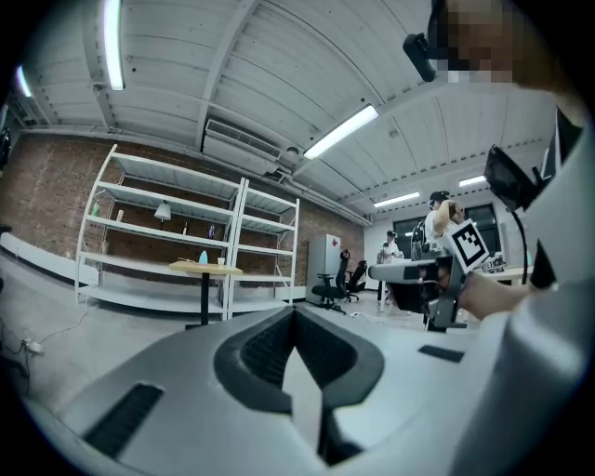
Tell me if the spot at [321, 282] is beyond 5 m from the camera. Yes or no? no
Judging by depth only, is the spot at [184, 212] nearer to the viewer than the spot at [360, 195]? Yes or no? yes
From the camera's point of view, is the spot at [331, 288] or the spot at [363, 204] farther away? Between the spot at [363, 204] and the spot at [331, 288], the more distant from the lens is the spot at [363, 204].
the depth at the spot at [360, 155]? The spot at [360, 155] lies at roughly 2.33 m from the camera.
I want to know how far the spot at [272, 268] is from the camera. The distance from the camera to the spot at [272, 268] is 2.70 m.
